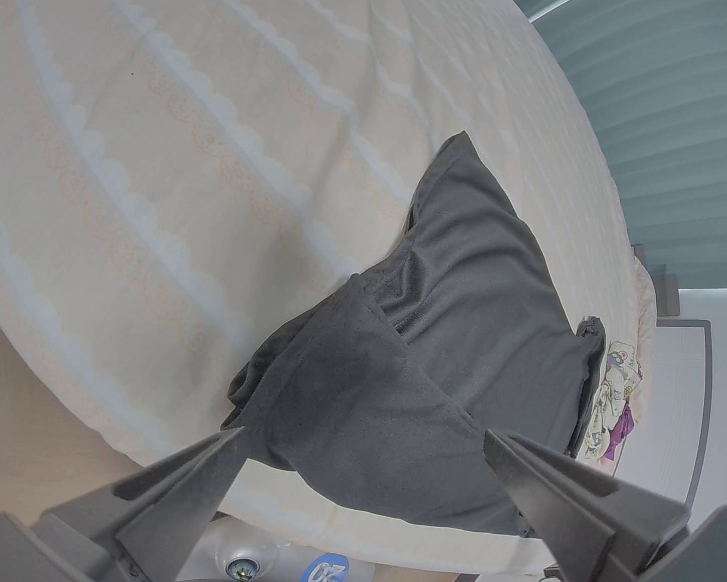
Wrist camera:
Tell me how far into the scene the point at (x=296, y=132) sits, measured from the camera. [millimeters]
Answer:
About 161 millimeters.
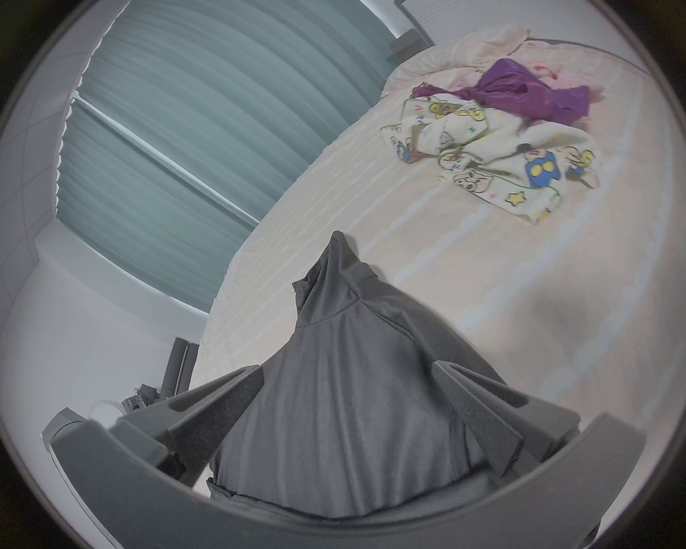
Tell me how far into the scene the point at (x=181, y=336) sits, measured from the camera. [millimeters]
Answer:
About 1703 millimeters.
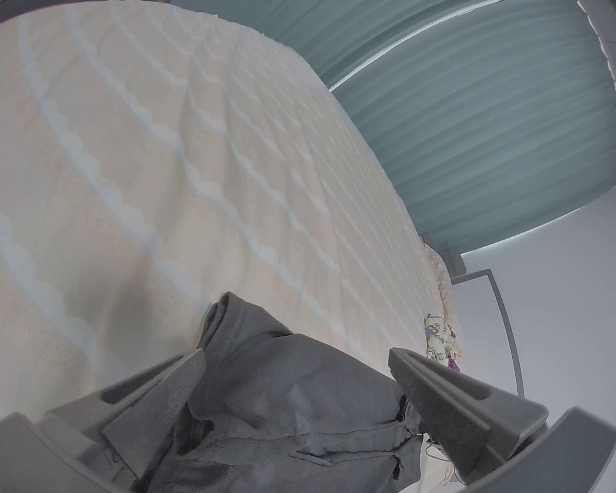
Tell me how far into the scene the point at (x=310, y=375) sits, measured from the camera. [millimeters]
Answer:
About 169 millimeters.
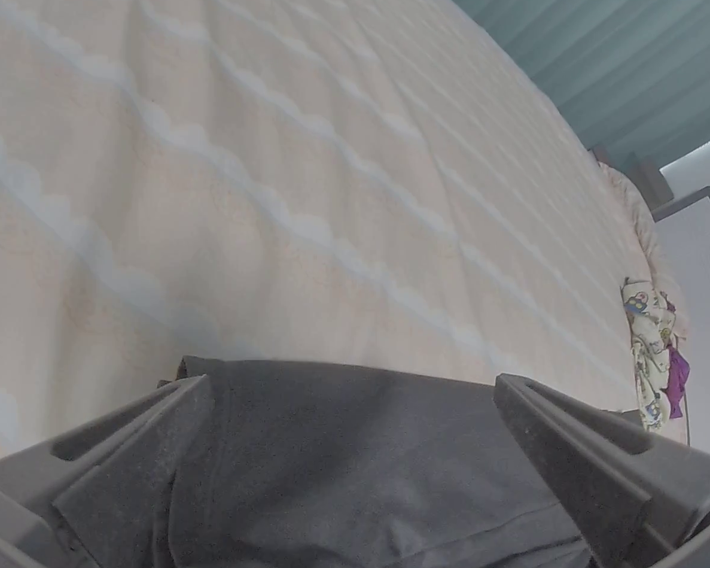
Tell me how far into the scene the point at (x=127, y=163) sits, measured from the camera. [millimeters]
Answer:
About 122 millimeters.
